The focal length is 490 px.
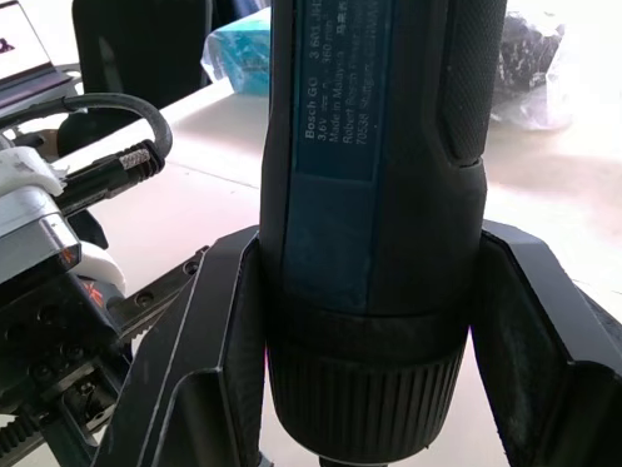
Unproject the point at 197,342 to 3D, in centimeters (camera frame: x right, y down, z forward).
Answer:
(-1.4, 1.4, 6.3)

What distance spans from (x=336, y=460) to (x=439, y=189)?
0.172ft

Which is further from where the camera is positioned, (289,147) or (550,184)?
(550,184)

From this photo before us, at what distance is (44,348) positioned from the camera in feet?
0.464

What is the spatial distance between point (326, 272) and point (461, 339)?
2.8cm

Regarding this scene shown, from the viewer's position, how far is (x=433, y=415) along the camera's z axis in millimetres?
86

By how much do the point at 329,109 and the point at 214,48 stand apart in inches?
27.53

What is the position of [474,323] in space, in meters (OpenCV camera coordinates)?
(0.028, 0.016, 0.084)

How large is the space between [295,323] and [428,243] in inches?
0.98

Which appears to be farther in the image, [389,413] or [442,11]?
[389,413]

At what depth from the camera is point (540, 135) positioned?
39.1 cm

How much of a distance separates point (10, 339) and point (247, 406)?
103 millimetres

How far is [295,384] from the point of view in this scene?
0.084 metres

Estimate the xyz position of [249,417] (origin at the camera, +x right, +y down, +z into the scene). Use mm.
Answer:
(-9, 26, 70)

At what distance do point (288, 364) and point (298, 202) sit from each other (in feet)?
0.096

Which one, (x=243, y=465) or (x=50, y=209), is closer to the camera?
(x=243, y=465)

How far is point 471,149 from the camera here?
68 millimetres

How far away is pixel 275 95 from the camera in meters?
0.072

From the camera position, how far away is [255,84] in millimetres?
679

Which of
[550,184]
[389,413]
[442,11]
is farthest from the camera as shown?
[550,184]

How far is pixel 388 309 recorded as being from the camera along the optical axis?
0.074 metres

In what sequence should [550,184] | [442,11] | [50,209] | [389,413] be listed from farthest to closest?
[550,184] > [50,209] > [389,413] > [442,11]

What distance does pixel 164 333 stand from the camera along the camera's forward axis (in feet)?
0.213
